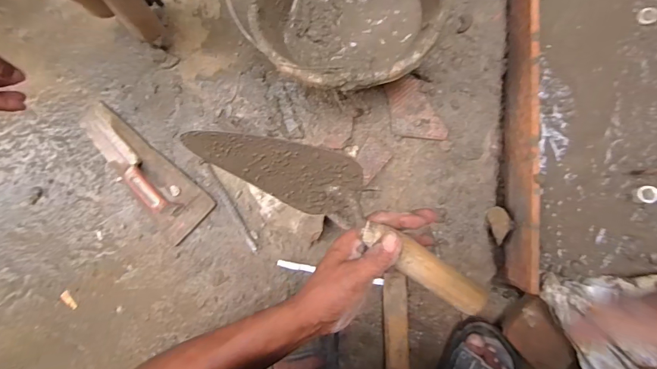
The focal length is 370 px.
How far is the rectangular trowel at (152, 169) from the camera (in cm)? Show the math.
Edges: (85, 114), (197, 226)
Physical span ≈ 27.0 cm
Span in pixels = √((197 − 85)² + (226 − 114)²) = 158 px
Depth = focal length × physical span ÷ span in pixels = 370 × 27.0 ÷ 158 = 63.2 cm
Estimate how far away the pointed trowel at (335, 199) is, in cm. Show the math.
Edges: (188, 131), (486, 306)
Physical span ≈ 31.4 cm
Span in pixels = √((486 − 188)² + (306 − 131)²) = 346 px
Depth = focal length × physical span ÷ span in pixels = 370 × 31.4 ÷ 346 = 33.6 cm
